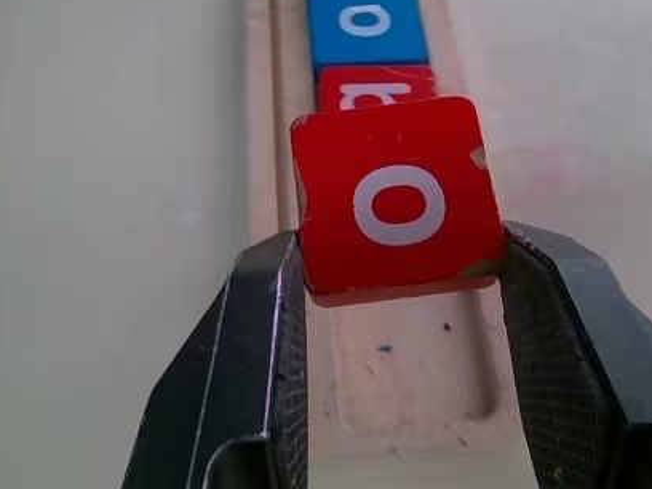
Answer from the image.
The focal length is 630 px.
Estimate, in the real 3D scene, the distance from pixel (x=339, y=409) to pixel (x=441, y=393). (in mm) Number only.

23

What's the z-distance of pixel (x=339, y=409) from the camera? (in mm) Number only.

138

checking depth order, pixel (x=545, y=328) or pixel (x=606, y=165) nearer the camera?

pixel (x=545, y=328)

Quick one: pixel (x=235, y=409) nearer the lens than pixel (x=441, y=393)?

yes

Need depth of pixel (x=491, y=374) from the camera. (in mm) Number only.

142

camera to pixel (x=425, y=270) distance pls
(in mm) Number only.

91

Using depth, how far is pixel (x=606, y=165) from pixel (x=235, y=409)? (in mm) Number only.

140

